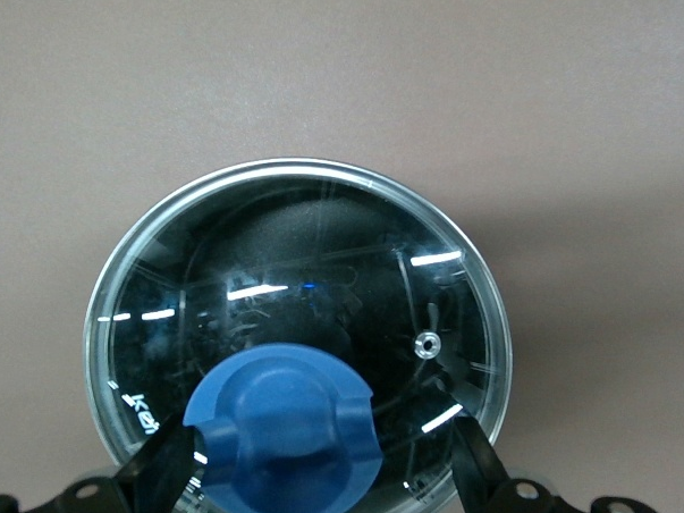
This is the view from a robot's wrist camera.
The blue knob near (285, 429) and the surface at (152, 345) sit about 0.080 m from each other.
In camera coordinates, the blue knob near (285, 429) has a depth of 0.140 m.
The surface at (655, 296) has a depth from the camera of 0.267 m.
